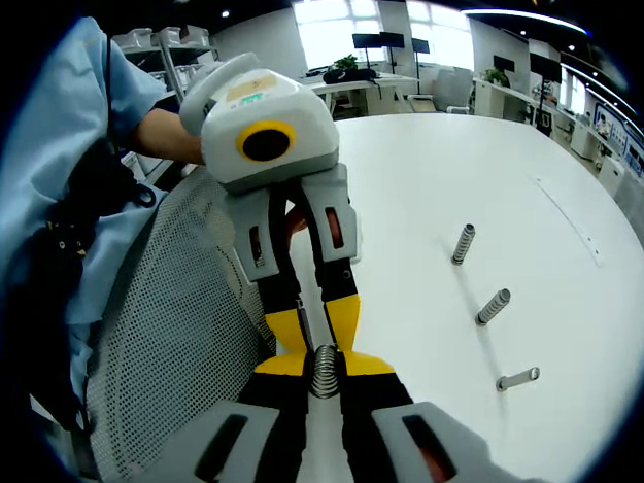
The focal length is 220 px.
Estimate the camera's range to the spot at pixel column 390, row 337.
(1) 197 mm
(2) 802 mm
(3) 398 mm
1
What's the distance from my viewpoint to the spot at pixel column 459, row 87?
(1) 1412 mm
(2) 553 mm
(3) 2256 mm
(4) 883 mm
1
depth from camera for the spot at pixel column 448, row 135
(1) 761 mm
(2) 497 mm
2
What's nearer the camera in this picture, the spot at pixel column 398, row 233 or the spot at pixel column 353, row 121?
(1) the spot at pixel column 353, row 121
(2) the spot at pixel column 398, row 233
2
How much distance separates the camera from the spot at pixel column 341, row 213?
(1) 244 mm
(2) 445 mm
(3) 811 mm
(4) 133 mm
4
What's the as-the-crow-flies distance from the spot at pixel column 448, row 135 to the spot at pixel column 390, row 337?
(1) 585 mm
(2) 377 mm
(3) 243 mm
1
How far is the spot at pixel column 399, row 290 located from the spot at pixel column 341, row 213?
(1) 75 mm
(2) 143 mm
2
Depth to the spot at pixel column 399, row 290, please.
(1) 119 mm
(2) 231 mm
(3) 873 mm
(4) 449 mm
2
